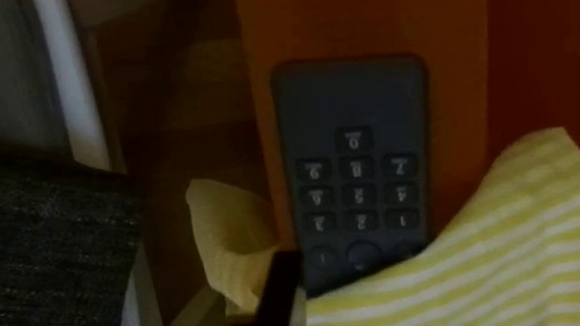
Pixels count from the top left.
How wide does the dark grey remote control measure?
~4.4 centimeters
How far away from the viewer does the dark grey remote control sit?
~19.3 centimeters
